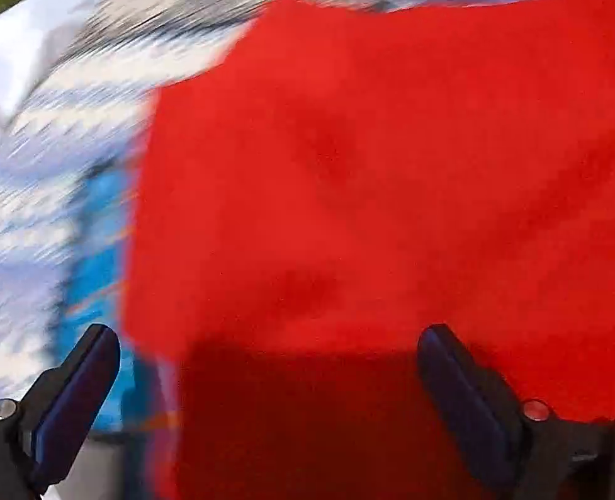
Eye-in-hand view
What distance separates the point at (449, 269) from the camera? around 115 millimetres
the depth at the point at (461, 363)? around 90 millimetres
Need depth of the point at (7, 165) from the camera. around 168 millimetres
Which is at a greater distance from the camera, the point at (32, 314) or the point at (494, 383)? the point at (32, 314)
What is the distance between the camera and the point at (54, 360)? around 124 millimetres
